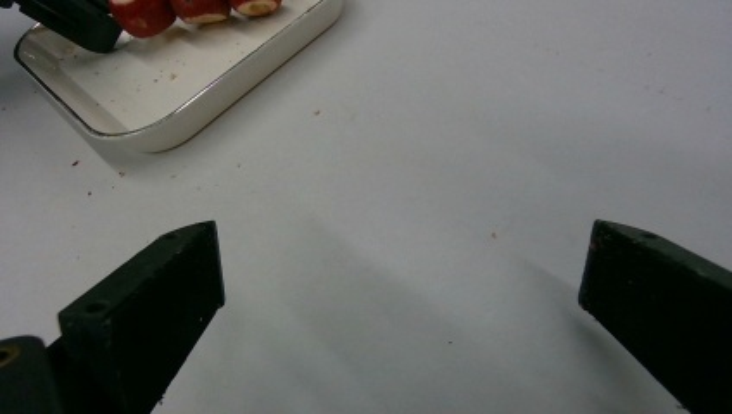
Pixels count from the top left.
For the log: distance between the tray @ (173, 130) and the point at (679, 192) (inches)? About 7.2 inches
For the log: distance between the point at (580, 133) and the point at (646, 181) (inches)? About 1.0 inches
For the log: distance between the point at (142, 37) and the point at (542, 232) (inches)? About 8.6 inches
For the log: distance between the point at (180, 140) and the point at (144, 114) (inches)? About 1.4 inches
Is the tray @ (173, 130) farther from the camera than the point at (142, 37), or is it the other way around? The point at (142, 37)
